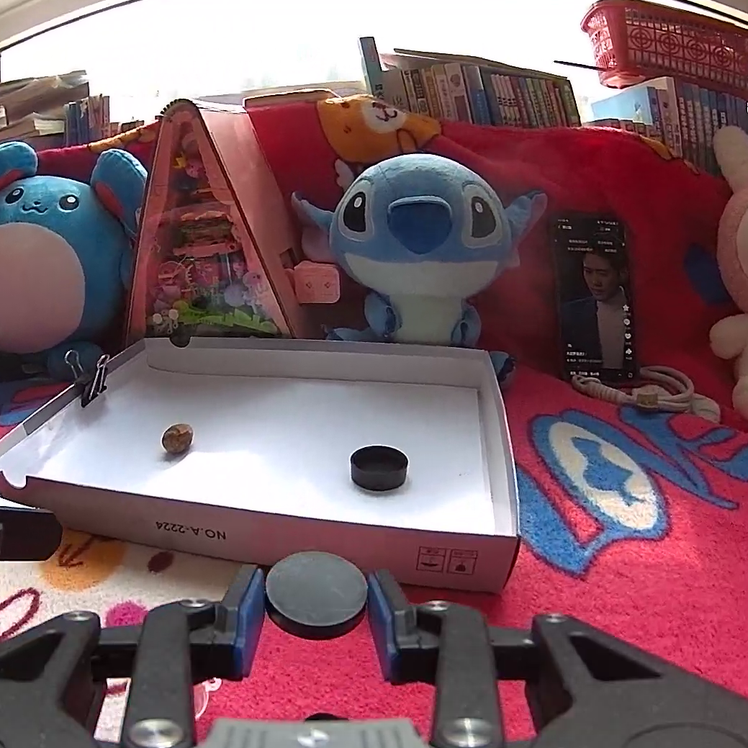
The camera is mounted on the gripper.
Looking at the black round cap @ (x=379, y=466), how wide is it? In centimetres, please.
3.2 centimetres.
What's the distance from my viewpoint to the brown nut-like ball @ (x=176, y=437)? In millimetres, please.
336 millimetres.
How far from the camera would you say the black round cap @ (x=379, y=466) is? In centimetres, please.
30.9 centimetres.
